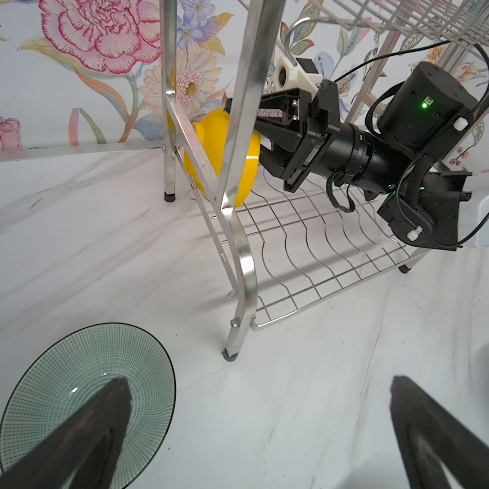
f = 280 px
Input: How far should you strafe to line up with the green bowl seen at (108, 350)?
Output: 132 millimetres to the left.
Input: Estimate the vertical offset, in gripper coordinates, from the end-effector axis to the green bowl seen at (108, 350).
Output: For the arm to point straight at the green bowl seen at (108, 350), its up/down shift in the tool frame is 104 millimetres down.
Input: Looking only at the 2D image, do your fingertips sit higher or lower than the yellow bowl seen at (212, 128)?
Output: In the 2D image, the fingertips appear lower than the yellow bowl seen at (212, 128).
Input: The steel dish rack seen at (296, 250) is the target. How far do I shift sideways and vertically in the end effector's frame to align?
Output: The alignment correction needed for the steel dish rack seen at (296, 250) in the gripper's own frame is 57 millimetres to the right and 113 millimetres down.
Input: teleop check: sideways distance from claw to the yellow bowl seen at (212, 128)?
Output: Something like 49 millimetres to the left.
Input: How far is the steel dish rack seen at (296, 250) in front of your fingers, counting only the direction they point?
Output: About 299 millimetres along the axis.
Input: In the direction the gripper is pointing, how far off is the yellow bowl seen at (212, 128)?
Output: Approx. 254 millimetres.
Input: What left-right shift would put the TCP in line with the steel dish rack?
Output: 57 millimetres to the right to line up with the steel dish rack.
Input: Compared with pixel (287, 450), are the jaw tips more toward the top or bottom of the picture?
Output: The jaw tips are nearer the top of the picture than pixel (287, 450).
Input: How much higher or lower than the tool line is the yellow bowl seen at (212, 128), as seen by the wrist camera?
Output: You need 53 millimetres up.
